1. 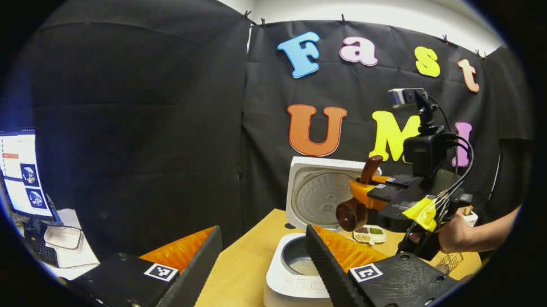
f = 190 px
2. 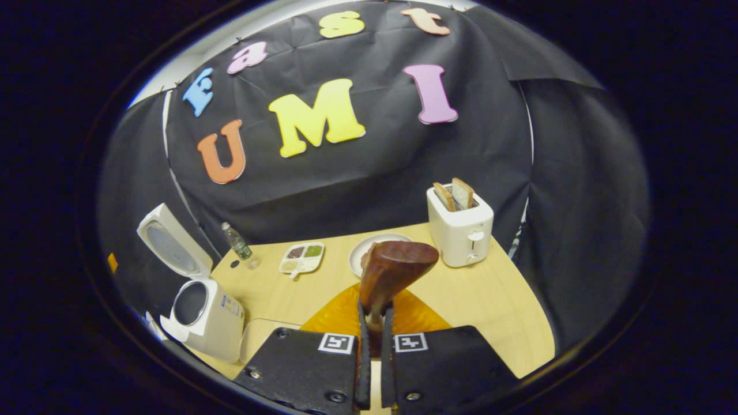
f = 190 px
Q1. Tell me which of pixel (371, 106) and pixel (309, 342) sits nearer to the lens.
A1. Pixel (309, 342) is closest.

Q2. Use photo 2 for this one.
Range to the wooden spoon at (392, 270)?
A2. I'd estimate 7.6 cm.

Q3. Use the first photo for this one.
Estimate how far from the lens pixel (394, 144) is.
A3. 78.5 cm.

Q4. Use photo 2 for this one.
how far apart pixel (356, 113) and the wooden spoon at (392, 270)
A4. About 71.8 cm, straight-line.

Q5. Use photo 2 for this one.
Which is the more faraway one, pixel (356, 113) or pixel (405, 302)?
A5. Pixel (356, 113) is deeper.

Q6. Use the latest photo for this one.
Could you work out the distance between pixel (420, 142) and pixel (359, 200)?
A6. Roughly 36.3 cm.

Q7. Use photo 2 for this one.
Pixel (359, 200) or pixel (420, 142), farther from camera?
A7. Pixel (359, 200) is further.

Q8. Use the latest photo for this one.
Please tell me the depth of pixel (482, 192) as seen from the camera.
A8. Its depth is about 72.8 cm.

